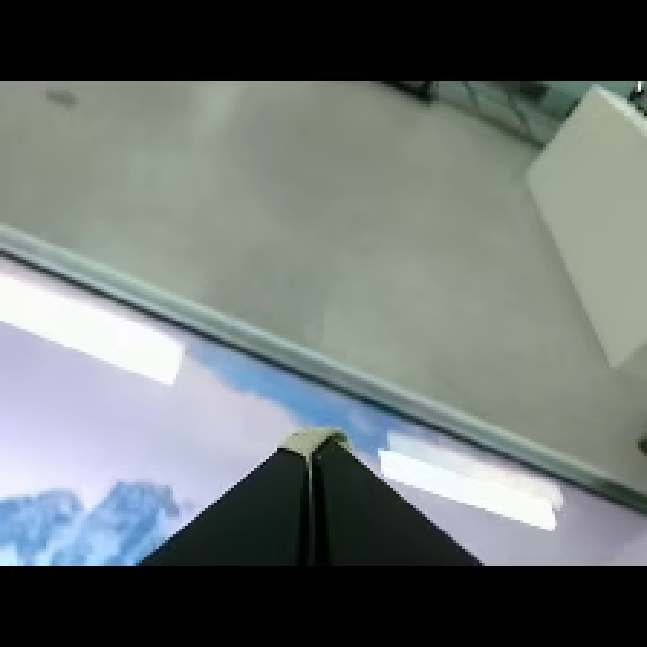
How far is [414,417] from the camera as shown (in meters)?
1.09
